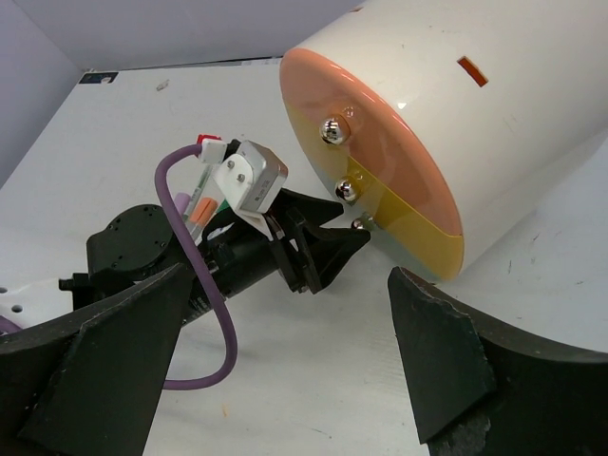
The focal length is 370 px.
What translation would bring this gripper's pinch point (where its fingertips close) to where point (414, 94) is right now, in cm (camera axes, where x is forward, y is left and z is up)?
(7.6, -7.4, 10.1)

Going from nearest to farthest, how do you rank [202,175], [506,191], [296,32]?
[506,191] → [202,175] → [296,32]

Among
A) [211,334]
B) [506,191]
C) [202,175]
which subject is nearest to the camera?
[506,191]

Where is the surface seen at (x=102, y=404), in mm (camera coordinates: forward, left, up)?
(85, 47, -39)

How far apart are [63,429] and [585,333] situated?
423mm

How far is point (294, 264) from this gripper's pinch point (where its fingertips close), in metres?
0.19

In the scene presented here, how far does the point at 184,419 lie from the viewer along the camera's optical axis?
0.42 m

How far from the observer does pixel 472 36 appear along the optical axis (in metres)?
0.23

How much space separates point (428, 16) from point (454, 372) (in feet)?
0.79

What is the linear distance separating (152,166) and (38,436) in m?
0.63

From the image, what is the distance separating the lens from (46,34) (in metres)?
0.82

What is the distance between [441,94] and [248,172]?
0.14 metres

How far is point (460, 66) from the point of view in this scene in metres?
0.23

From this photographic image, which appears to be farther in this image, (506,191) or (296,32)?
(296,32)

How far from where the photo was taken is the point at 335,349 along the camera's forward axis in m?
0.41

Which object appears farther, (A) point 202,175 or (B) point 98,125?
(B) point 98,125

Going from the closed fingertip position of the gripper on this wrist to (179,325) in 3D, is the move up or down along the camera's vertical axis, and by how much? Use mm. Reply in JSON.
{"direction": "down", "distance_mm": 18}

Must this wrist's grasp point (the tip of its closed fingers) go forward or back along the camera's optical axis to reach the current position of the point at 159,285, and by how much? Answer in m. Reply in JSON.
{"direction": "back", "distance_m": 0.030}

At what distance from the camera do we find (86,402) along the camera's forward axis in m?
0.08

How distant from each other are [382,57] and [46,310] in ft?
1.00

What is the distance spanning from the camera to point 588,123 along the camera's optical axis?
0.27 metres

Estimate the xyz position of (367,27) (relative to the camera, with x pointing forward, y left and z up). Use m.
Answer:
(0.254, -0.043, 0.142)

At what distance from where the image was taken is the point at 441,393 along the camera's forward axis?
0.10m

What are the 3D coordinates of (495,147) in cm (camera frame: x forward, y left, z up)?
(23.6, -12.2, 5.5)

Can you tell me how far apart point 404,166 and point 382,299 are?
0.22 meters

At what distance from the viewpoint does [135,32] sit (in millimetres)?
757

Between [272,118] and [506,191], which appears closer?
[506,191]
